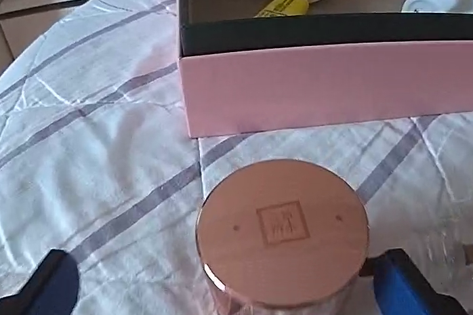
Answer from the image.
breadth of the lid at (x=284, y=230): 4.5 centimetres.
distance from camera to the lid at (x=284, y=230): 10.5 centimetres.
